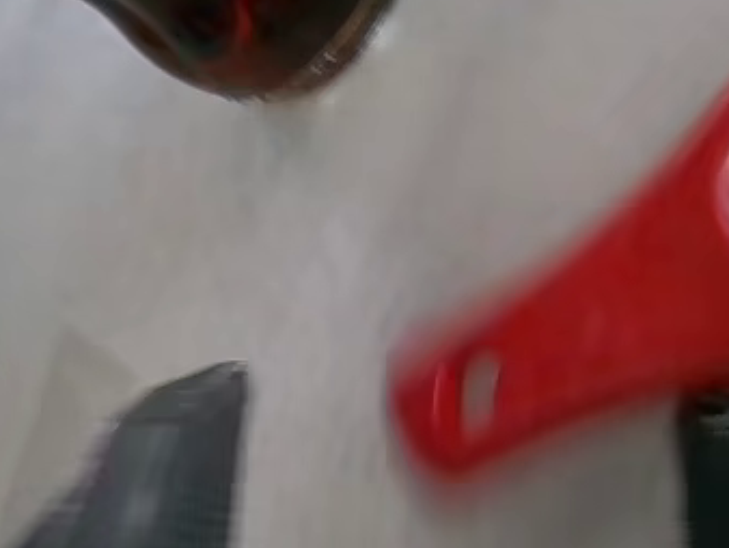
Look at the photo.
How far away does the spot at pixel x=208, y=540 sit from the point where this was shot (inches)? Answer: 3.3
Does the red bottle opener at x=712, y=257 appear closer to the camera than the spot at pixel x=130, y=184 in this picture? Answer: Yes
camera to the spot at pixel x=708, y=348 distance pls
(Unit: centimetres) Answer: 8.5
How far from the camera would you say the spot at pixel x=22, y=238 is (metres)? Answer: 0.202
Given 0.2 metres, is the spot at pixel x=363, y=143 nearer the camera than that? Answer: Yes
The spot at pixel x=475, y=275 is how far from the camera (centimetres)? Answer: 12.1
